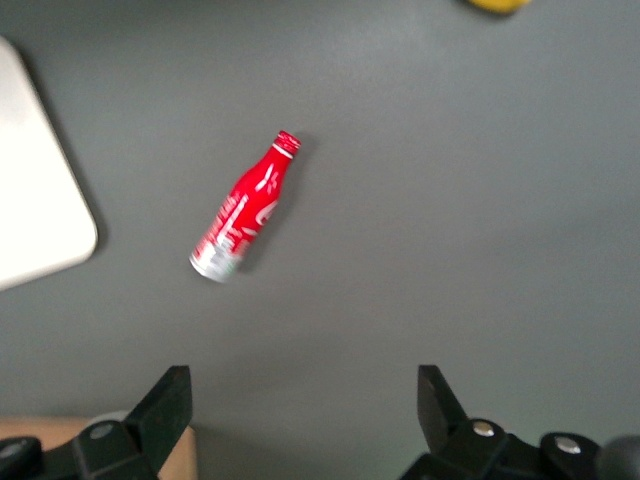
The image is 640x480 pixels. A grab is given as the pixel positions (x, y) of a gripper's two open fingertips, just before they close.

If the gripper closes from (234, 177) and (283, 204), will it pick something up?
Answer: Yes

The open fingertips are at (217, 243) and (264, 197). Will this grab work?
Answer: No

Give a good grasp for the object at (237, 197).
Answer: [[223, 189], [275, 224]]

